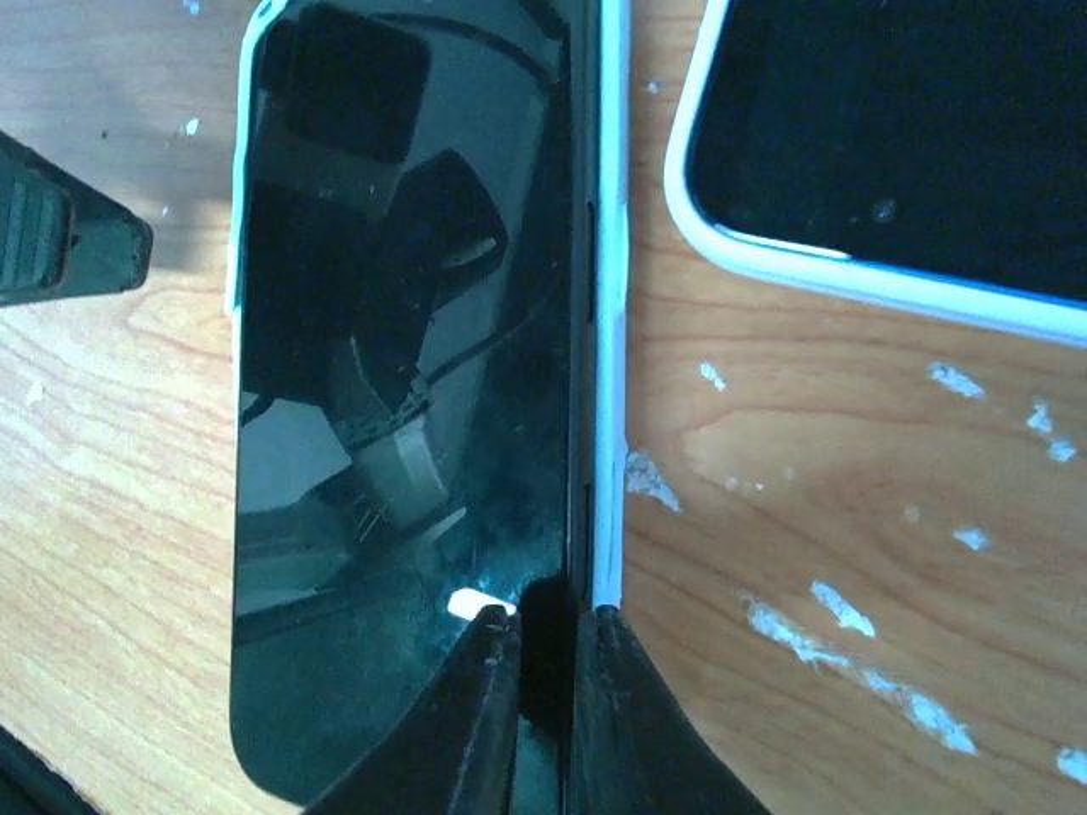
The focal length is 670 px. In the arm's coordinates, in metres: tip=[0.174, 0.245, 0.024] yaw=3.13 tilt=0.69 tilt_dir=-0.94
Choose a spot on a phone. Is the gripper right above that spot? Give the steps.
Phone: at (428, 284)
Where the gripper would land: (572, 619)
Gap right in the image ≈ -0.025 m
Gap up in the image ≈ 0.054 m
Image right, in the arm's axes = (cos(yaw), sin(yaw)) = (cos(3.13), sin(3.13)) = (-1.000, 0.012)
Image up, in the arm's axes = (-sin(yaw), cos(yaw)) = (-0.012, -1.000)
Move = gap right * image right + gap up * image up = -0.025 * (-1.000, 0.012) + 0.054 * (-0.012, -1.000) = (0.024, -0.054) m
Target = tip + move = (0.174, 0.245) + (0.024, -0.054) = (0.198, 0.191) m
Distance to move = sqrt(0.024^2 + (-0.054)^2) = 0.059 m
Lined up (within 0.02 m)? 0.059 >= 0.02, so no
